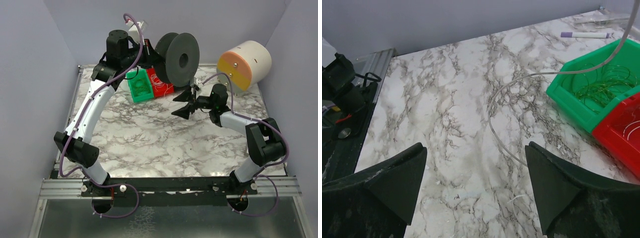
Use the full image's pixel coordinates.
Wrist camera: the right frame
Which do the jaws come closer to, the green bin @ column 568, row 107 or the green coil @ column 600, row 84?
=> the green bin
